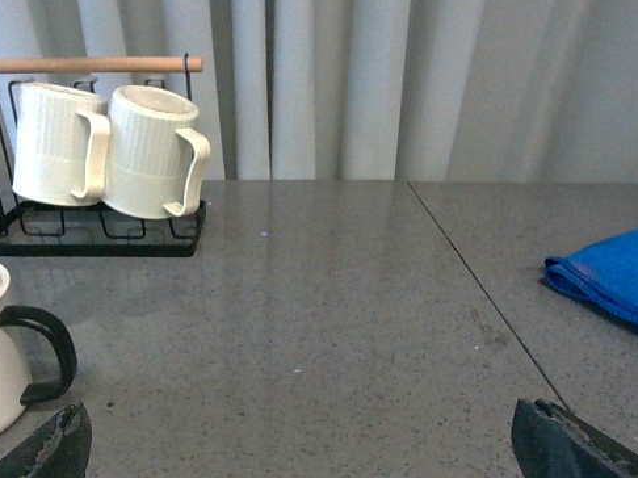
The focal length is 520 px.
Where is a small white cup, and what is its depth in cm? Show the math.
Location: (63, 125)
Endpoints: (56, 204), (66, 88)
Span in pixels = √((66 − 56)² + (204 − 88)²) = 116 px
True span ≈ 10.0 cm
Distance = focal length × true span ÷ span in pixels = 520 × 10.0 ÷ 116 = 44.8 cm
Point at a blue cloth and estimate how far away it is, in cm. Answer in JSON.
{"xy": [615, 273], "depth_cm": 42.4}
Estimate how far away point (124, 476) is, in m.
0.286
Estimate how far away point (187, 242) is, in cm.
54.5
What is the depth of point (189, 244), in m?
0.524
